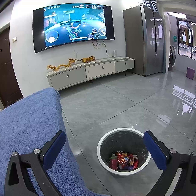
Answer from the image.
Prompt: Would the white-rimmed trash bin @ (102, 139) be more than 20 cm from the camera in this shot?
(a) Yes
(b) No
Response: (a)

Prompt: How far is it from the white-rimmed trash bin @ (102, 139) over to the low cabinet @ (91, 71)?
(a) 281.8 cm
(b) 131.8 cm
(c) 192.7 cm
Response: (b)

Prompt: The grey tiled floor @ (121, 105) to the spot at (130, 102), how far?
(a) 29.5 cm
(b) 14.3 cm
Response: (b)

Prompt: Distance of the grey refrigerator @ (144, 41) from the lens?
(a) 460.3 cm
(b) 147.7 cm
(c) 260.7 cm
(d) 83.7 cm
Response: (b)

Prompt: The spot at (130, 102) is less than 200 cm from camera, true?
(a) Yes
(b) No
Response: (a)

Prompt: Pick the farther one: the low cabinet @ (91, 71) or the grey tiled floor @ (121, 105).
(a) the low cabinet
(b) the grey tiled floor
Response: (a)

Prompt: Please give distance of the spot at (34, 129) from the grey refrigerator @ (144, 41).
(a) 212.2 cm
(b) 110.9 cm
(c) 406.1 cm
Response: (a)

Prompt: How far does the camera sit from the spot at (88, 183)?
(a) 25.8 cm
(b) 17.0 cm
(c) 39.3 cm
Response: (c)

